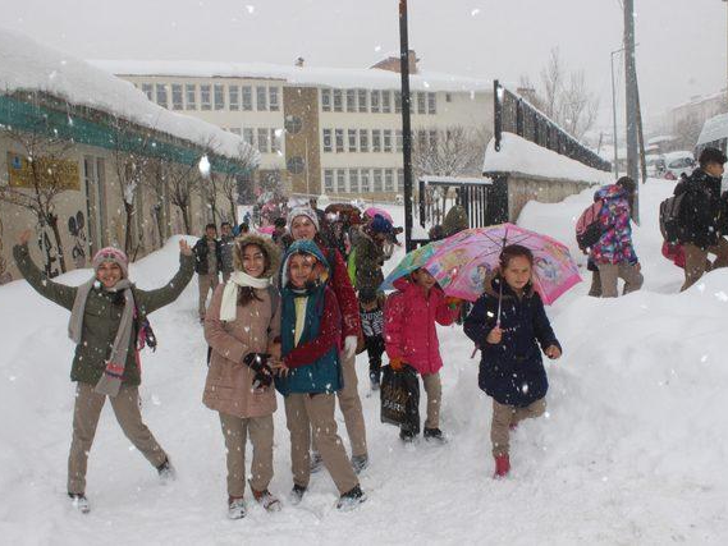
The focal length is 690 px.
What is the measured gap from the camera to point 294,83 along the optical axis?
52798mm

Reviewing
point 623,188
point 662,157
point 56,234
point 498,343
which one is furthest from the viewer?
point 662,157

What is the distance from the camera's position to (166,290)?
4844 millimetres

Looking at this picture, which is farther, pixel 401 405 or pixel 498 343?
pixel 401 405

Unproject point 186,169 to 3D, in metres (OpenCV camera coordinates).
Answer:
(-4.97, -2.90, 19.43)

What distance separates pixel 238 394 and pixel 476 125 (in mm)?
52927

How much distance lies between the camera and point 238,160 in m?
23.7

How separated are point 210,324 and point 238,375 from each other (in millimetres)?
361

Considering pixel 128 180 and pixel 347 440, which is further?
pixel 128 180

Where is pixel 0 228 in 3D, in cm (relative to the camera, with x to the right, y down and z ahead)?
(-519, -64, 996)

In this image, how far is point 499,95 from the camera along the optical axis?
9.66m

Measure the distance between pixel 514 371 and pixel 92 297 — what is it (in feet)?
9.18

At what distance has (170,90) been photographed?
2023 inches

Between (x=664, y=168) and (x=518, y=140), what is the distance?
3997 centimetres

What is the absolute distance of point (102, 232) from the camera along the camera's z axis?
14601 mm

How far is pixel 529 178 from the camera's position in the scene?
1156 cm

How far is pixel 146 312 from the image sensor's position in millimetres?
4873

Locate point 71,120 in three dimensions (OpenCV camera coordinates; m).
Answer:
(-4.87, -2.53, 11.57)

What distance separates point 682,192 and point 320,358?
470cm

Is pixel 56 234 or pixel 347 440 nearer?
pixel 347 440

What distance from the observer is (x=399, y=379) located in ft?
17.4

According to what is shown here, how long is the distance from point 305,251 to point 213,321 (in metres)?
0.71

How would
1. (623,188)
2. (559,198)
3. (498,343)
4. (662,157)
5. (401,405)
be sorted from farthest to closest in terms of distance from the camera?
(662,157), (559,198), (623,188), (401,405), (498,343)
